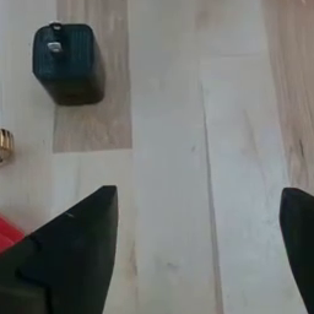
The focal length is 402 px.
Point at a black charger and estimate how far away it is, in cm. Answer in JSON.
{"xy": [66, 64], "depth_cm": 20.6}
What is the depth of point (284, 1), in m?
0.260
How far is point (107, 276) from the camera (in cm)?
9.3
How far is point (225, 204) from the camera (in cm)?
22.2
